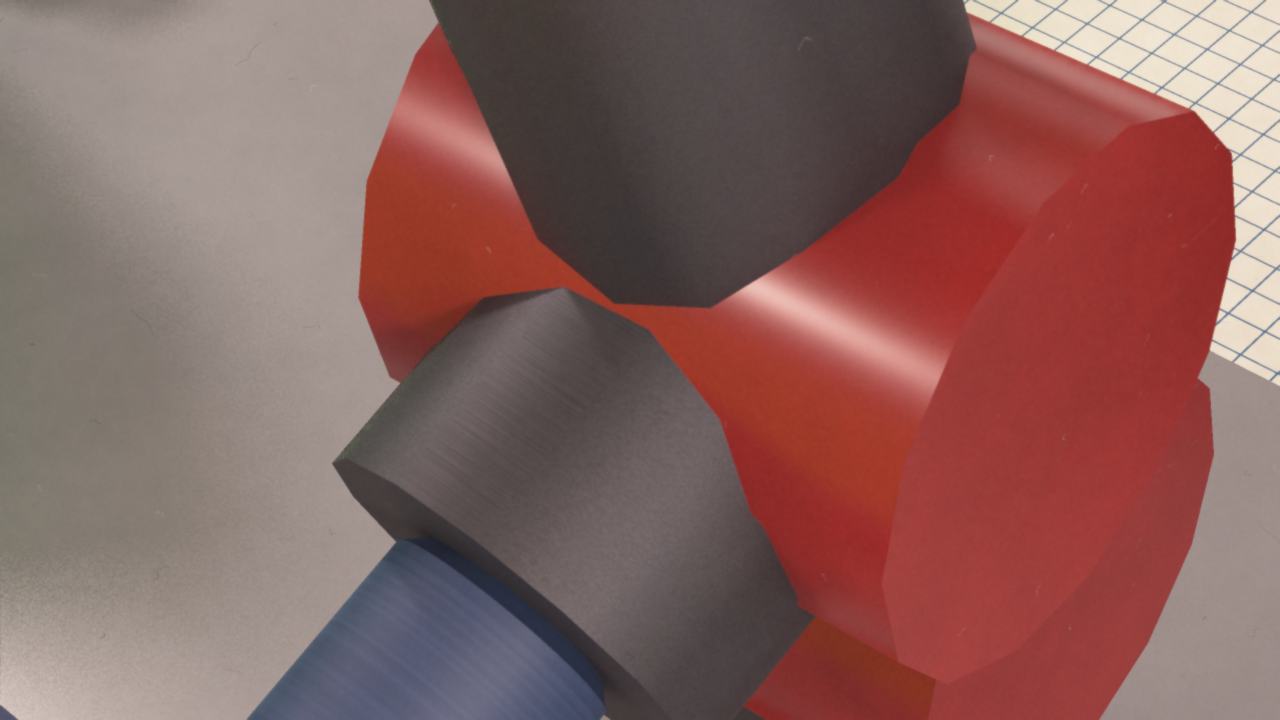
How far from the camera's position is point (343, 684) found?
0.47 metres

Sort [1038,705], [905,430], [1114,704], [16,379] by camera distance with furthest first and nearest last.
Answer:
[16,379] → [1114,704] → [1038,705] → [905,430]

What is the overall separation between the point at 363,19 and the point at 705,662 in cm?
52.5

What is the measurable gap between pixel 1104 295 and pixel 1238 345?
1.68 meters

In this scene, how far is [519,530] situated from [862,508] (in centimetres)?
4.9

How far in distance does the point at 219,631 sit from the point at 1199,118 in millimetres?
375

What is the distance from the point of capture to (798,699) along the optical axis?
568 millimetres

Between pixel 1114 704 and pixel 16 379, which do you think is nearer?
pixel 1114 704

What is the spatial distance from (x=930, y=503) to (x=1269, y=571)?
1.147 ft

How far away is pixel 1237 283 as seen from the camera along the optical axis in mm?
2163

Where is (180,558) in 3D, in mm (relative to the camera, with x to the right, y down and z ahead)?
(-114, 49, 803)

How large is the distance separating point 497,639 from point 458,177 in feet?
0.23

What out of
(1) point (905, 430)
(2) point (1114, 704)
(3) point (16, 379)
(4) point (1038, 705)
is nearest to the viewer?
(1) point (905, 430)

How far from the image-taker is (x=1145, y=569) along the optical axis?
1.968 feet

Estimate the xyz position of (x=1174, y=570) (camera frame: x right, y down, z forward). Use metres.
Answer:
(0.102, 0.040, 0.613)

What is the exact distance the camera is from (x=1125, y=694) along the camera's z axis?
757 mm

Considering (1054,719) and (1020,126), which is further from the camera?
(1054,719)

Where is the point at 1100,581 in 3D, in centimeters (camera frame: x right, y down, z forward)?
(8.3, 4.0, 58.4)

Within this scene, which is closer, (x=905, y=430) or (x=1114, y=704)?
(x=905, y=430)

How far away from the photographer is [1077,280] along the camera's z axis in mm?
463

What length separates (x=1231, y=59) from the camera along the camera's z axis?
2.34 m

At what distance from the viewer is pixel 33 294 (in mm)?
878

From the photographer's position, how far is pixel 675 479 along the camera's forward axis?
1.507 feet
